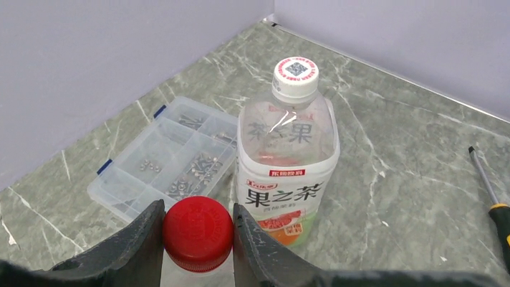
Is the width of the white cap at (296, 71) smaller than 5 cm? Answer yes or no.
yes
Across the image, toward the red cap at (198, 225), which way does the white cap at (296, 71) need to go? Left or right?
left
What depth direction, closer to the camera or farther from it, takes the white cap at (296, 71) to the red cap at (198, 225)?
closer
